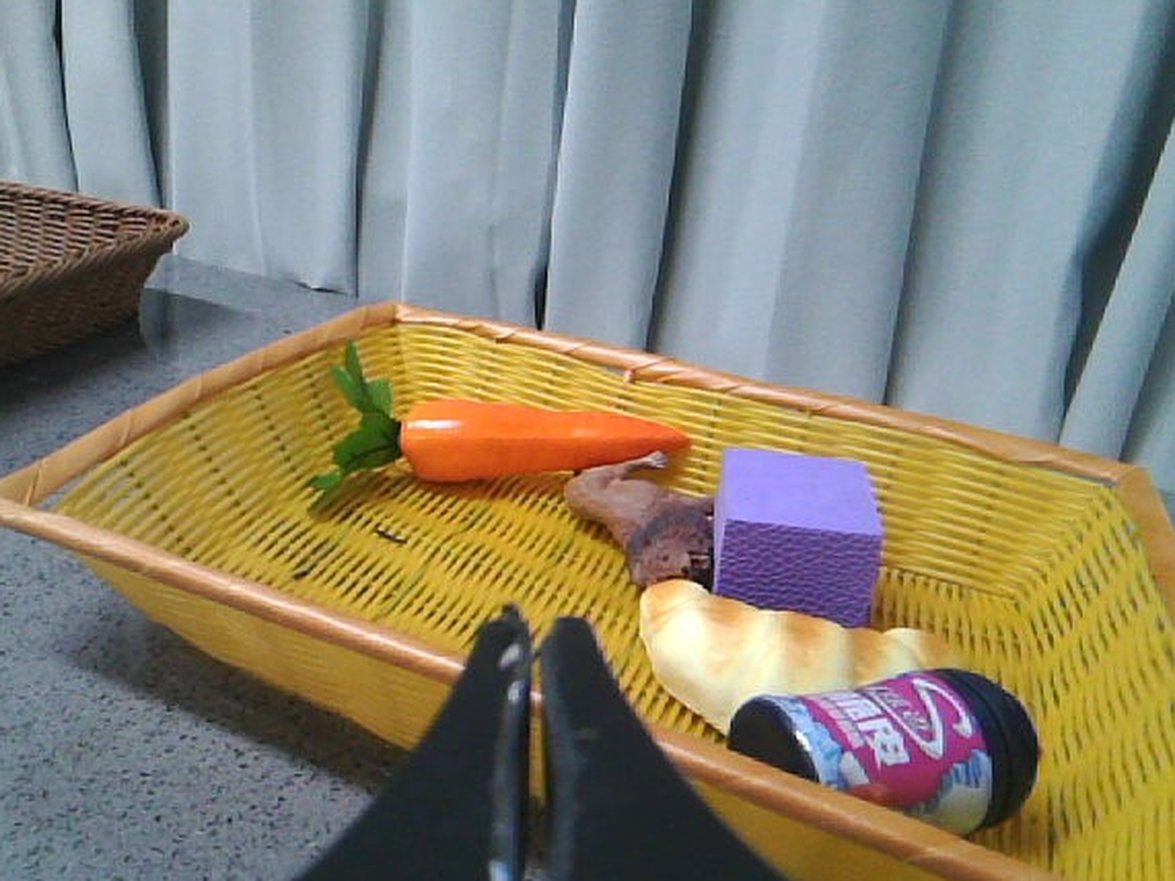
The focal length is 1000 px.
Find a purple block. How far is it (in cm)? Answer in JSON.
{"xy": [797, 523], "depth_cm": 38.3}
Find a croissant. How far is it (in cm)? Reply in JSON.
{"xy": [719, 651], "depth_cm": 34.9}
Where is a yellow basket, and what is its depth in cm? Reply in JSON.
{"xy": [1034, 550], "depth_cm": 44.8}
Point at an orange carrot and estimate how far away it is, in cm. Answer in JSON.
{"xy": [449, 437], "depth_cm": 48.1}
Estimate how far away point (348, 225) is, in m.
0.778
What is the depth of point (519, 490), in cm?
50.2
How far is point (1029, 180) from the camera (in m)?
0.598
